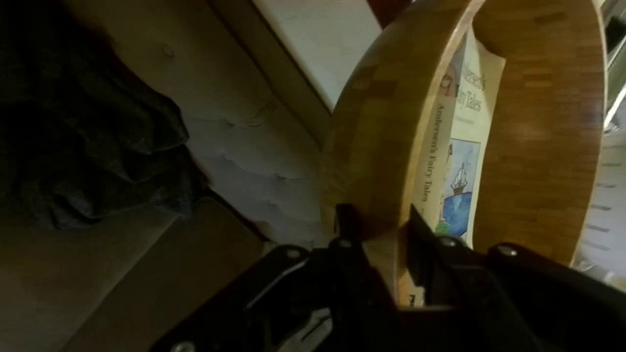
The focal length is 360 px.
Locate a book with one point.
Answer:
(467, 132)

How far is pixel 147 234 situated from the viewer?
0.818 metres

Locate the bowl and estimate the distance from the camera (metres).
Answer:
(376,127), 0.164 metres

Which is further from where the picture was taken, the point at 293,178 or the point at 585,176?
the point at 293,178

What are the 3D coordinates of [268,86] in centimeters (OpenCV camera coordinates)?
(-8.6, -16.6, 65.0)

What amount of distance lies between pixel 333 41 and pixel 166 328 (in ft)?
2.513

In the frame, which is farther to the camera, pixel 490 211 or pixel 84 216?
pixel 84 216

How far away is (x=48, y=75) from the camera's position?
0.566 m

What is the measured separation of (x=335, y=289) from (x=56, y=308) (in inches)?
33.34

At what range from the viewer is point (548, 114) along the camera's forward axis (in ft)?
1.087

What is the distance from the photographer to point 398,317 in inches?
3.31

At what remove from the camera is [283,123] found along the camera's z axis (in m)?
0.677

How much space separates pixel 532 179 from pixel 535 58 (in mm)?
113

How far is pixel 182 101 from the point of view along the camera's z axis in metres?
0.691

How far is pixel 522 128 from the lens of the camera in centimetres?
34.5

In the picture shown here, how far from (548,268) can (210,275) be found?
2.981 feet

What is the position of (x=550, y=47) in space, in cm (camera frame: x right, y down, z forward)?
(19.3, -10.8, 29.6)

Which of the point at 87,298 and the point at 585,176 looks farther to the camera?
the point at 87,298

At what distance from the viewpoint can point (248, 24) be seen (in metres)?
0.621
